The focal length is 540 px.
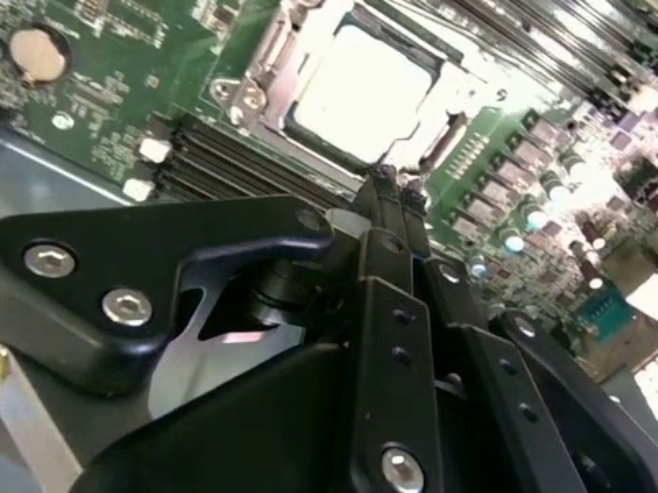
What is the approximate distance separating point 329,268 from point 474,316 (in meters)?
0.032

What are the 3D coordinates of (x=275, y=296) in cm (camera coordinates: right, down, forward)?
(-1.0, 1.0, 10.8)

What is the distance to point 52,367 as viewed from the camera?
0.231ft

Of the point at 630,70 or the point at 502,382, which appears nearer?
the point at 502,382

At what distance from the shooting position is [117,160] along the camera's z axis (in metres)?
0.234

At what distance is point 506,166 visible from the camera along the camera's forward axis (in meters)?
0.216

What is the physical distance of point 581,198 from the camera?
0.749 feet

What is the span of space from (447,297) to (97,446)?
0.072 m

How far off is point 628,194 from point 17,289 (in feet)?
0.743

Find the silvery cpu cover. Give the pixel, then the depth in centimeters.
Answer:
(278,38), 19.5 centimeters

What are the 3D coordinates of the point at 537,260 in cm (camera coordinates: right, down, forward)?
(9.7, 0.7, 24.7)

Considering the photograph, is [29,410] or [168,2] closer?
[29,410]

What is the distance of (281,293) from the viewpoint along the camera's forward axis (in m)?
0.108

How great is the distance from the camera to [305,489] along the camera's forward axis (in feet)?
0.209

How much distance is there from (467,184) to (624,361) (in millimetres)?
109

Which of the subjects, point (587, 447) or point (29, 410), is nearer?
point (29, 410)

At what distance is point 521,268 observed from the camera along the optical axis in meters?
0.250

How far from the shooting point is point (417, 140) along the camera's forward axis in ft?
0.696
